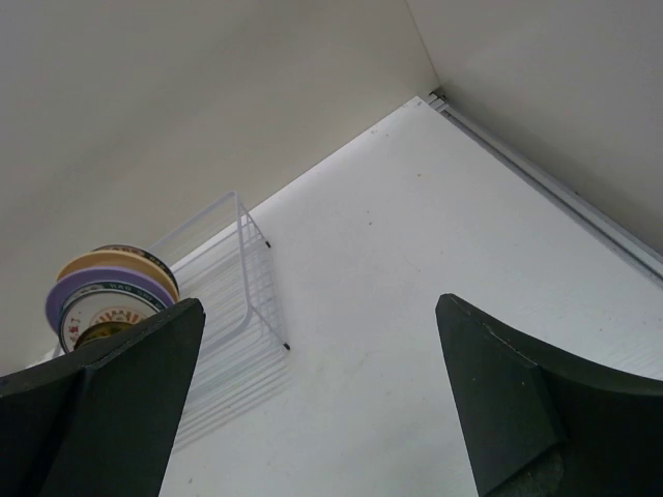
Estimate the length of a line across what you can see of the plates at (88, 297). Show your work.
Real size ~ 19.6 cm
Endpoints: (46, 317), (164, 264)
Apparent size = sqrt((164 - 46)**2 + (317 - 264)**2) = 129 px
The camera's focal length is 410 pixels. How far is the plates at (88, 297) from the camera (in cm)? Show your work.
Depth = focal length * real size / apparent size = 410 * 19.6 / 129 = 62.3 cm
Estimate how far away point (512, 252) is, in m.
0.473
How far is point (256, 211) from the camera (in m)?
0.824
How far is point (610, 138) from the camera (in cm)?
41.4
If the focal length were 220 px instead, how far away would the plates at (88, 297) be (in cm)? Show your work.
Depth = focal length * real size / apparent size = 220 * 19.6 / 129 = 33.4 cm
